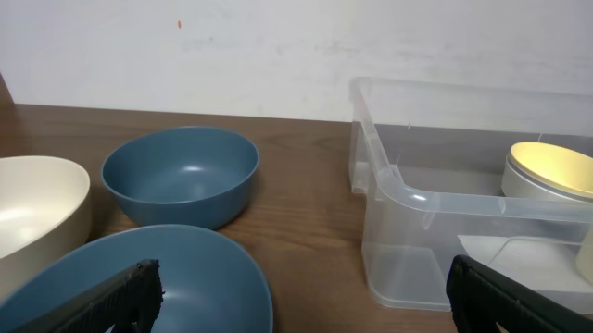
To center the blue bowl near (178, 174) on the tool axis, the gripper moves 0.161 m to the left and 0.113 m down.
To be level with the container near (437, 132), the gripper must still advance 0.348 m.
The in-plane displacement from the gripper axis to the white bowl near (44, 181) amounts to 0.285 m to the left and 0.089 m down.
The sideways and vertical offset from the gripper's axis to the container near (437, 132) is 0.204 m to the right and 0.076 m down.
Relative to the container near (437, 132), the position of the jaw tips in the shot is lower.
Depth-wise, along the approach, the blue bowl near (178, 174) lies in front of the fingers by 0.285 m.
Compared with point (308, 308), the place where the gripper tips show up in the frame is higher.
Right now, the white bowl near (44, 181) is 0.371 m from the gripper tips.
